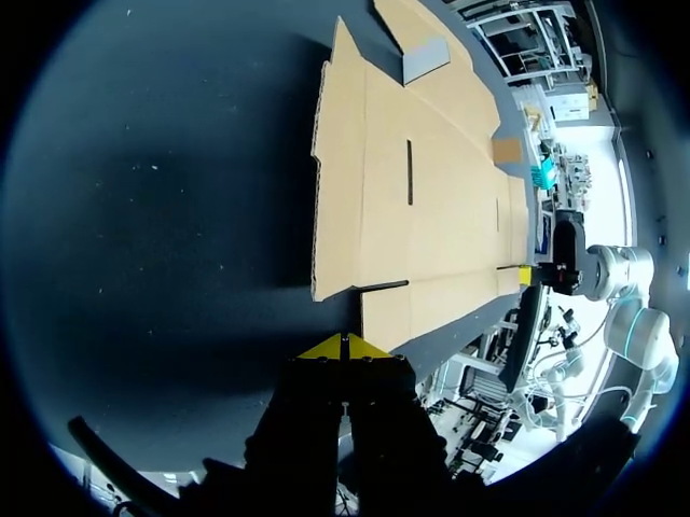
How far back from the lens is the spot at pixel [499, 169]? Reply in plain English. The range from the camera to the spot at pixel [499, 169] is 25.9 cm.
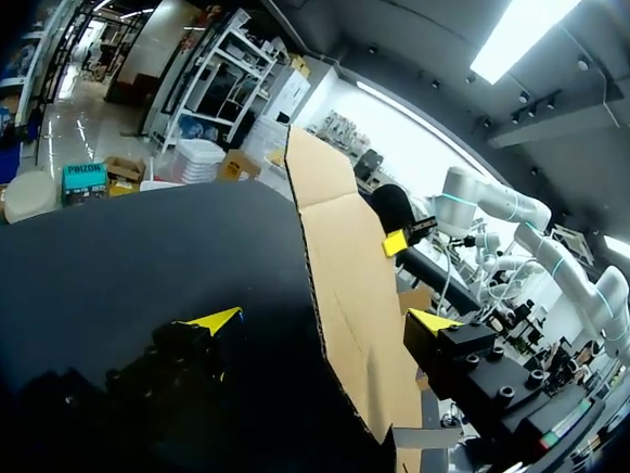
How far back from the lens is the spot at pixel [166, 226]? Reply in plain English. The range from the camera to the spot at pixel [166, 226] is 32.0 cm.
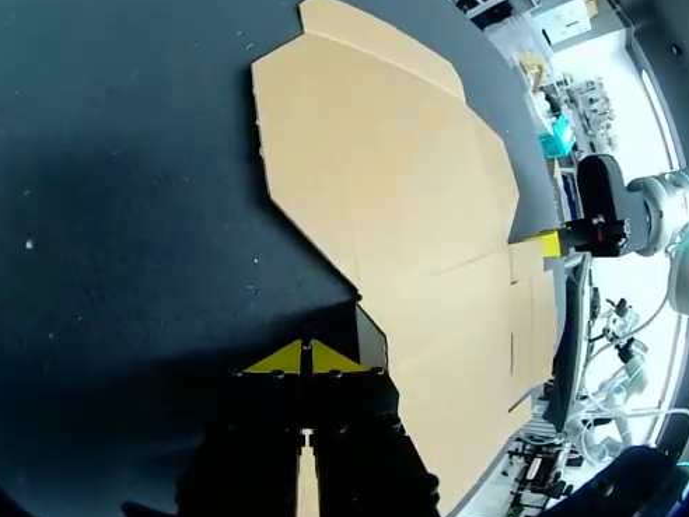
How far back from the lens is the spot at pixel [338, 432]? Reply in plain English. The range from the camera to the spot at pixel [338, 432] is 6.4 cm.
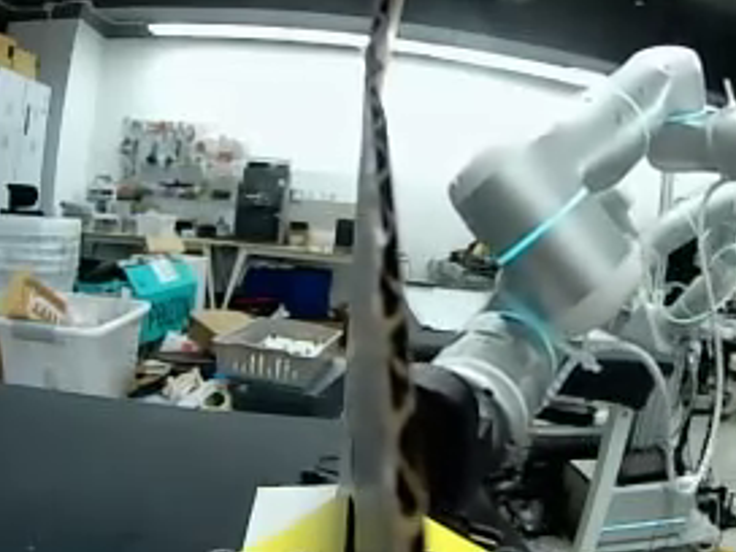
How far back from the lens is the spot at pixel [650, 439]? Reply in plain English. The range from the camera to the spot at pixel [650, 439] is 179.8 cm.
